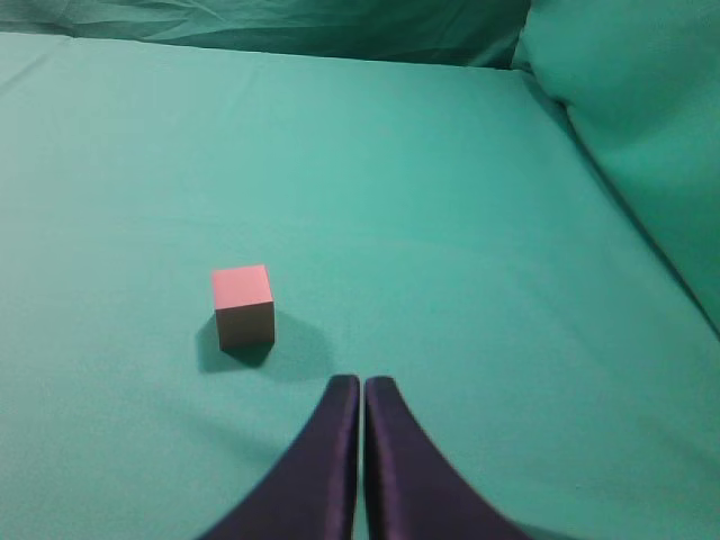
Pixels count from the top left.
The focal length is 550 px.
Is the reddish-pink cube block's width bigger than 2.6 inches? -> no
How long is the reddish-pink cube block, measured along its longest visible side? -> 1.6 inches
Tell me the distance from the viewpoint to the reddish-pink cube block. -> 11.4 inches
